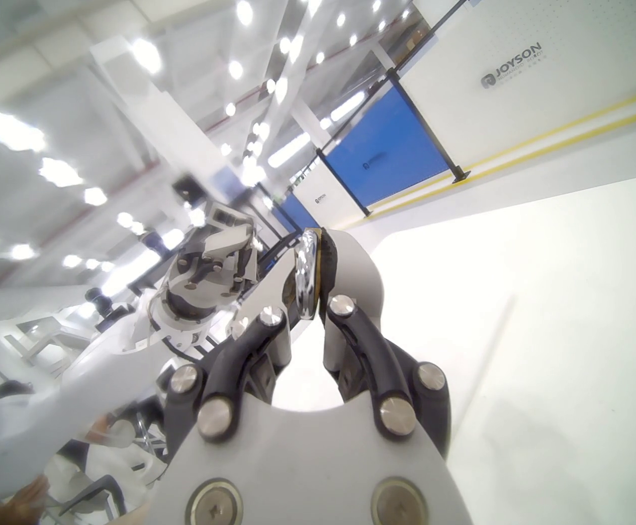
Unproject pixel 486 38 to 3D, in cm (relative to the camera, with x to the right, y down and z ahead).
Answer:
(108.6, -143.7, 137.1)

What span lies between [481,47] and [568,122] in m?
0.78

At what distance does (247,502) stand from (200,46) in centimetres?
414.1

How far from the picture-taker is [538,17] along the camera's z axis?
44.98 inches

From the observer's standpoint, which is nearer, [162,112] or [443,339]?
[443,339]

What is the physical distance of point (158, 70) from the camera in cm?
261.9

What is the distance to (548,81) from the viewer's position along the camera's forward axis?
134.8 centimetres

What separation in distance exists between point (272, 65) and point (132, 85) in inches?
109.23

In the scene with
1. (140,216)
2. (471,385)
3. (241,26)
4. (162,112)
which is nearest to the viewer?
(471,385)

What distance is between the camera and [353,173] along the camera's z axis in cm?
288.8

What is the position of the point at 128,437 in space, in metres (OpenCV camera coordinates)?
(-1.020, 0.946, 1.252)

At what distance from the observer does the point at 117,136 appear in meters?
3.10

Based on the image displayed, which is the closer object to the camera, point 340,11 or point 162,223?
point 340,11

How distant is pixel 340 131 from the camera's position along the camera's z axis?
100.07 inches

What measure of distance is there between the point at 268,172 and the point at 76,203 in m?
3.49

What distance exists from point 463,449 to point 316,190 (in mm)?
3439

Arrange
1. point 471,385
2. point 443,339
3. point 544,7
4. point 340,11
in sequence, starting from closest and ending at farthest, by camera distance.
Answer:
point 471,385, point 443,339, point 544,7, point 340,11

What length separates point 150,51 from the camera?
233.5 cm

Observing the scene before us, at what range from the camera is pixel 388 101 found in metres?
2.04

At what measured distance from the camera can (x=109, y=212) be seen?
4.12 metres

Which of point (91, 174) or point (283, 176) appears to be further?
point (283, 176)

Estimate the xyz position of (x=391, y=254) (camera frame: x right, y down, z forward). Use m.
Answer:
(0.194, -0.022, 0.634)

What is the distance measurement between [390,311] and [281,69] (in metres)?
5.26
